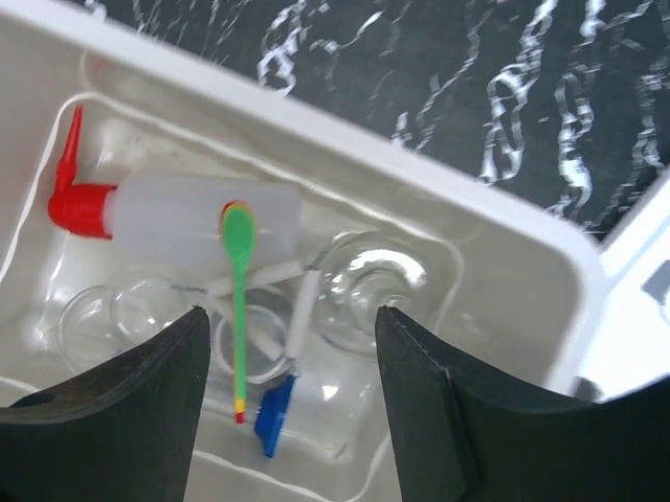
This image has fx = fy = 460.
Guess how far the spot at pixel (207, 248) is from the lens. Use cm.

Close to 25.5 centimeters.

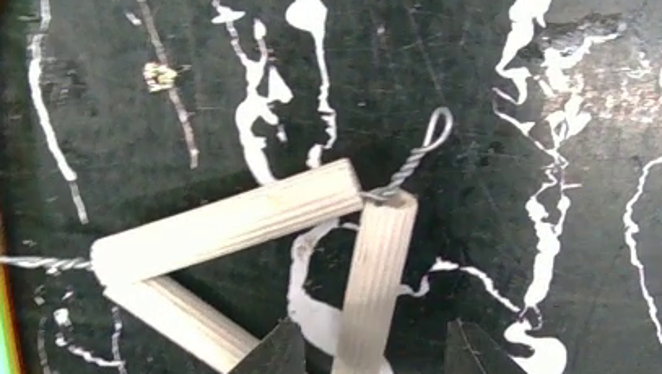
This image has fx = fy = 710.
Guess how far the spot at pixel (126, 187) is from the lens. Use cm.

Close to 15.4 centimeters.

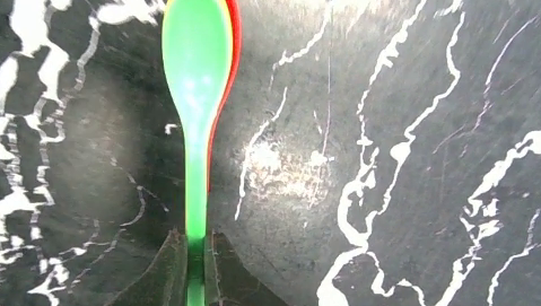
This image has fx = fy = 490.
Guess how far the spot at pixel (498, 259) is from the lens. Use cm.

Close to 21.7 centimeters.

